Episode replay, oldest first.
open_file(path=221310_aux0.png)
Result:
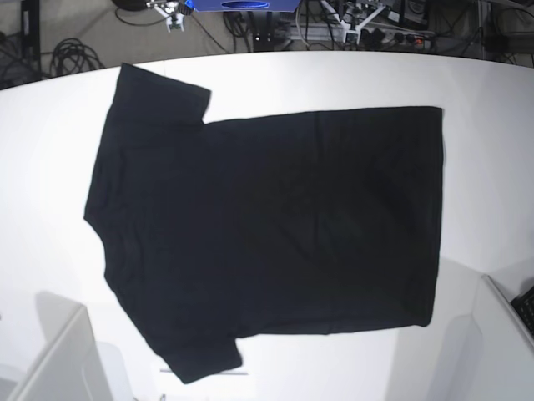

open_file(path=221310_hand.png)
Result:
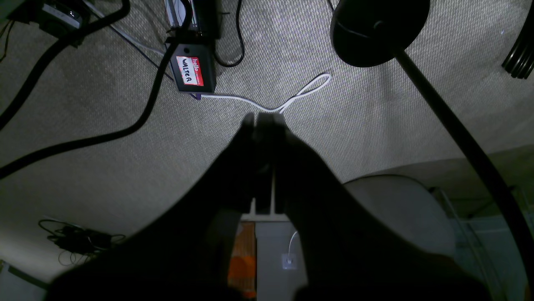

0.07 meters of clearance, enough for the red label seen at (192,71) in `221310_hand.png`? yes
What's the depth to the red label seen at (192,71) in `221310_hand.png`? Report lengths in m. about 0.549 meters
